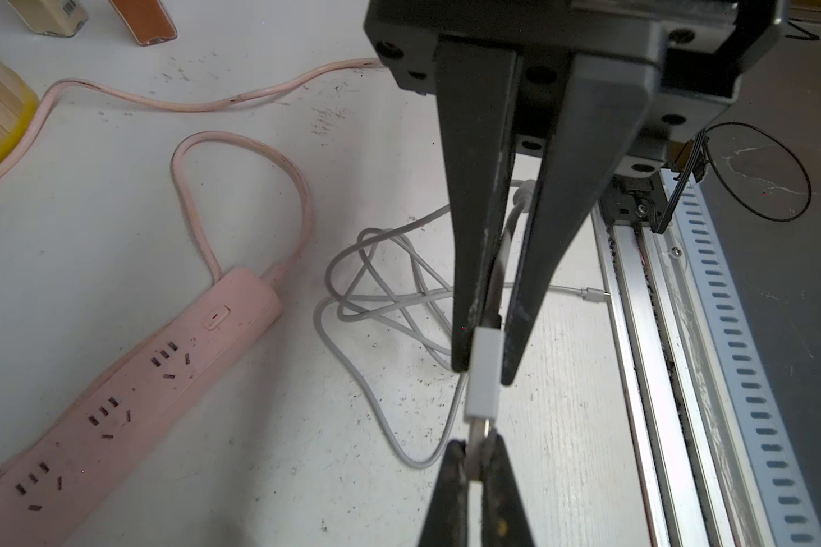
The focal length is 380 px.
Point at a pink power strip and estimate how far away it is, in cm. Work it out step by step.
Location: (51, 491)
Endpoints: (74, 407), (133, 469)
Apparent span = sqrt((133 - 74)^2 + (469 - 407)^2) = 86 px
Actual span: about 5.2 cm
Depth = focal length * actual span / apparent span = 380 * 5.2 / 86 = 23.0 cm
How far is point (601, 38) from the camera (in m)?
0.084
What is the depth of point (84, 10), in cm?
44.1
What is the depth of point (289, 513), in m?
0.251
